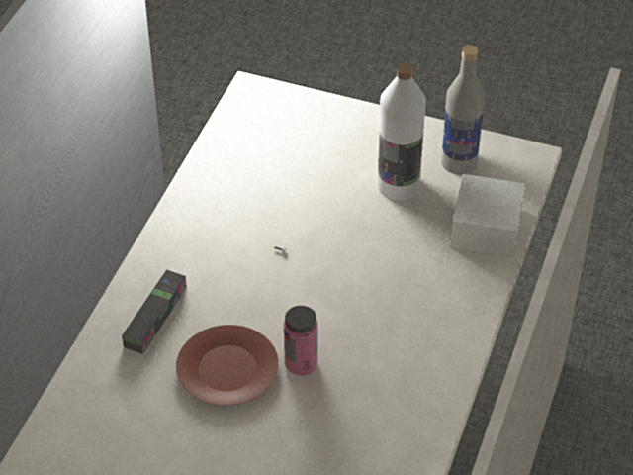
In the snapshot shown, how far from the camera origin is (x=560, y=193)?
13.139 feet

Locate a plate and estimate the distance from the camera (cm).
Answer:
(226,364), 270.4 cm

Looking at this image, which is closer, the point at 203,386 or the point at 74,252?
the point at 203,386

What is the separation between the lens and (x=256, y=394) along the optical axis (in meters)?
2.643

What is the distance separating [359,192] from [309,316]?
47.5 cm

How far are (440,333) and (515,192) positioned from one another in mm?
347

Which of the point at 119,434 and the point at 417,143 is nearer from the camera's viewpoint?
the point at 119,434

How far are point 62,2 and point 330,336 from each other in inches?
32.54

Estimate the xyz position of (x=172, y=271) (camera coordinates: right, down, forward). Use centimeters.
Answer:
(-27.5, 6.5, 281.7)

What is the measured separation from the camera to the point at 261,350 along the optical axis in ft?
8.914

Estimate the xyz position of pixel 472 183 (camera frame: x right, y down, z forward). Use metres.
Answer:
(0.309, -0.107, 2.924)

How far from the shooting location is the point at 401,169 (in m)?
2.934

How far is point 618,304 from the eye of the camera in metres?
3.734

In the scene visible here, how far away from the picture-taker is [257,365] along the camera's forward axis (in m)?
2.701

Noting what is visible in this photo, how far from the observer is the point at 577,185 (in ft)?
8.858

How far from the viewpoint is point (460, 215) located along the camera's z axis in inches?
112.78

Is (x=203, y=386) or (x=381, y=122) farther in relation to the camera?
(x=381, y=122)

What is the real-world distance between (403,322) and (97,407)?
589 mm
